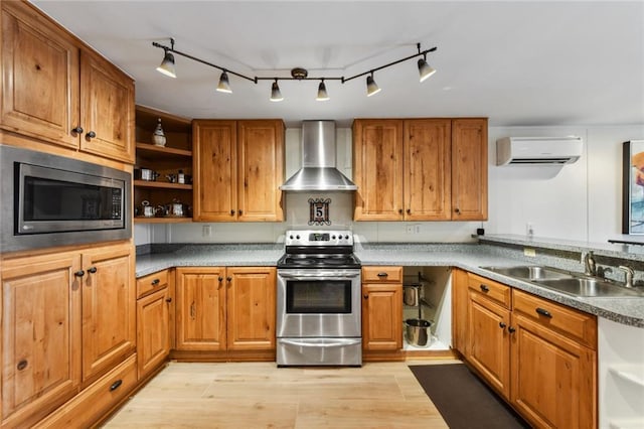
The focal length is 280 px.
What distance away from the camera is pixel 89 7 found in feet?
4.59

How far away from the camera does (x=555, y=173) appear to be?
10.7ft

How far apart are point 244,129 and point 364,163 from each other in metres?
1.34

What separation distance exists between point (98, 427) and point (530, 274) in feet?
10.9

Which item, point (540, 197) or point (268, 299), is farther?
point (540, 197)

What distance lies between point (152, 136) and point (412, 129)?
2.79 metres

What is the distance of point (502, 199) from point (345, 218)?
6.09 ft

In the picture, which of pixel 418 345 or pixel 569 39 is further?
pixel 418 345

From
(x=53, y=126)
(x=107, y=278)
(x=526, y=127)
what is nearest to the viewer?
(x=53, y=126)

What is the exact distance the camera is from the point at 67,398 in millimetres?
1582

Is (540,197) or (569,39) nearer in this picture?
(569,39)

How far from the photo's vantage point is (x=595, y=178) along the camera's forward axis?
3.23 metres

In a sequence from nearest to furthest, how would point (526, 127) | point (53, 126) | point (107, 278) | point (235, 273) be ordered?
point (53, 126) → point (107, 278) → point (235, 273) → point (526, 127)

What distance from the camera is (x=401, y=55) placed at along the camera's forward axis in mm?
1800

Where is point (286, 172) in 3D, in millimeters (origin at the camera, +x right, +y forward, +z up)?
(-419, 3271, 490)

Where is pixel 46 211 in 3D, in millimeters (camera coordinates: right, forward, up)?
(-1442, 1461, 13)

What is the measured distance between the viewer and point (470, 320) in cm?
236

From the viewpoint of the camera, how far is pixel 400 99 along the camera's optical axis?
249 centimetres

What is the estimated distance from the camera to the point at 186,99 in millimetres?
2461

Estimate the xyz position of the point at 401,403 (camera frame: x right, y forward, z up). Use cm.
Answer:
(58, 204, -138)

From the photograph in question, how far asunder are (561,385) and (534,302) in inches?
16.6

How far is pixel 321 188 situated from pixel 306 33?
4.72 feet

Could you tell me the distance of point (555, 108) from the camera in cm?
271
